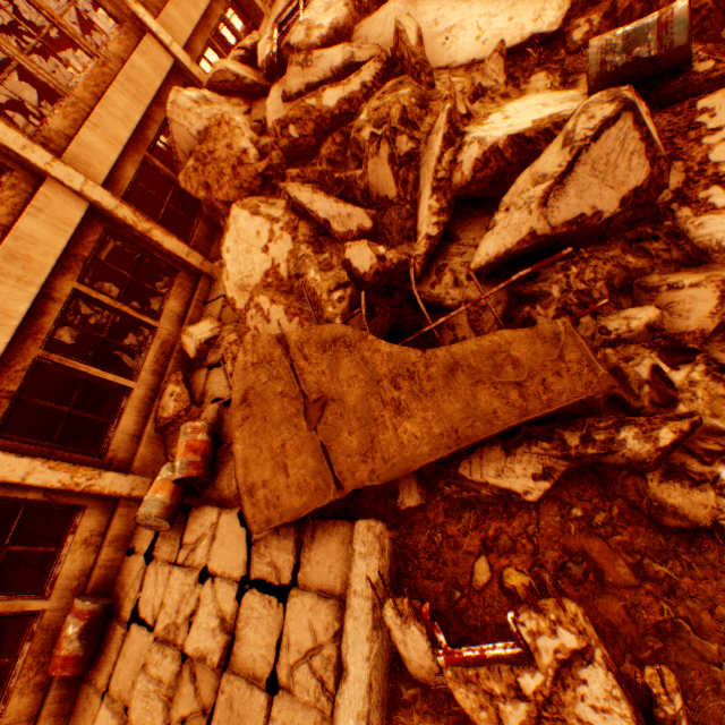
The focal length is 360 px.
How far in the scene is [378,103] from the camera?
554 centimetres

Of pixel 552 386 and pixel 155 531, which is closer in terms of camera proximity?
pixel 552 386

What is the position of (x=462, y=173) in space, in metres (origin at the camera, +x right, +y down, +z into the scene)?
(1.03, -1.93, 3.71)

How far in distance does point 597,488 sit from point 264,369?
3.43 metres

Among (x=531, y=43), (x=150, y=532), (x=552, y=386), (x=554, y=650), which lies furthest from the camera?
(x=150, y=532)

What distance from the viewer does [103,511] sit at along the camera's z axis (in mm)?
6328

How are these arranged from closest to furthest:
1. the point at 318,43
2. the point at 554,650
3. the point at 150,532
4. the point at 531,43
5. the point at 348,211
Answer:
1. the point at 554,650
2. the point at 348,211
3. the point at 531,43
4. the point at 150,532
5. the point at 318,43

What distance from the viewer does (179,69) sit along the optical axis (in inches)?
363

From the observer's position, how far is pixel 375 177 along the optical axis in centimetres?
482

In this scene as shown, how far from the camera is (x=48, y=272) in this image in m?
6.20

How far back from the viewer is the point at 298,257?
220 inches

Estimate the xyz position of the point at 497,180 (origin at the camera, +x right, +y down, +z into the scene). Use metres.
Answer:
(1.38, -1.85, 3.70)

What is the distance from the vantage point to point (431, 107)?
17.3 feet

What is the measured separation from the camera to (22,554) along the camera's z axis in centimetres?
836

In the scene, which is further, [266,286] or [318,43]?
[318,43]

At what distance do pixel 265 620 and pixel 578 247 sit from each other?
5181mm

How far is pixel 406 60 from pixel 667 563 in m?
7.03

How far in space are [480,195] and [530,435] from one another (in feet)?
8.27

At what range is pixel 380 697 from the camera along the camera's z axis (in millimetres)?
3105

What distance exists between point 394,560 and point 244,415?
2255mm

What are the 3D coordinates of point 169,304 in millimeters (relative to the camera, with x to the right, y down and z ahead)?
(-4225, -1276, 7930)

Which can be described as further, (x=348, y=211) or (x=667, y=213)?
(x=348, y=211)

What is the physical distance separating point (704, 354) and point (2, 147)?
32.6 feet
